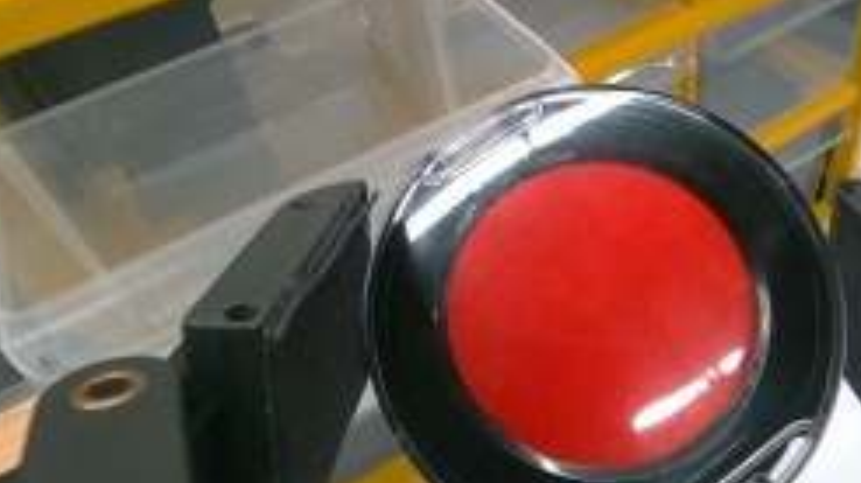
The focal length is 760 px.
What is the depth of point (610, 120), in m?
0.085
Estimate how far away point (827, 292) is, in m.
0.080
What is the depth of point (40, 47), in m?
0.201
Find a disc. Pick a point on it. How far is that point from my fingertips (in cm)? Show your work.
Where the fingertips would meet: pixel (589, 232), depth ≈ 11.2 cm
Disc: pixel (603, 309), depth ≈ 7.9 cm
Forward = object depth - fingertip depth = 7.9 - 11.2 = -3.3 cm
Right of the fingertips ≈ -0.2 cm
Down from the fingertips ≈ 0.6 cm
Distance = √(forward² + right² + down²) = √((-3.3)² + (-0.2)² + 0.6²) = 3.4 cm
